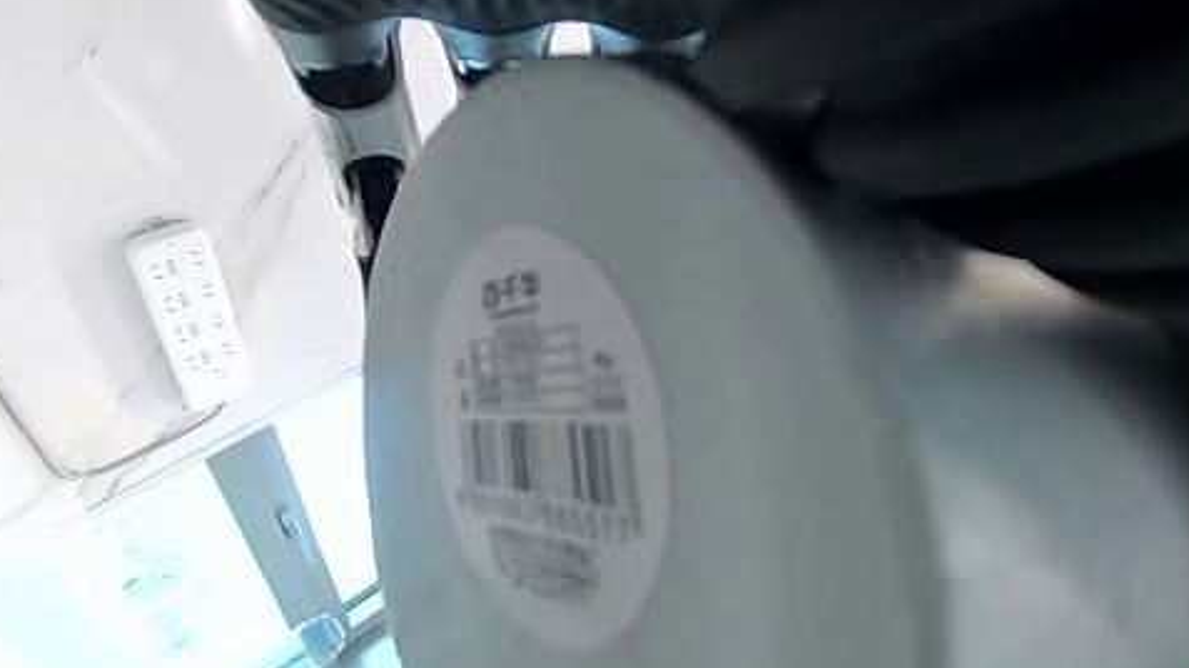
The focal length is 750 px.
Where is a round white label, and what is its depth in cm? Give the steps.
Location: (544, 392)
Endpoints: (536, 230), (566, 645)
Apparent span = sqrt((566 - 536)^2 + (645 - 230)^2) = 416 px
Actual span: about 4.2 cm
Distance = focal length * actual span / apparent span = 750 * 4.2 / 416 = 7.6 cm
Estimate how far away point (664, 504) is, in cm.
6.8
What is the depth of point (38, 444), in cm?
75.5
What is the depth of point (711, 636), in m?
0.064
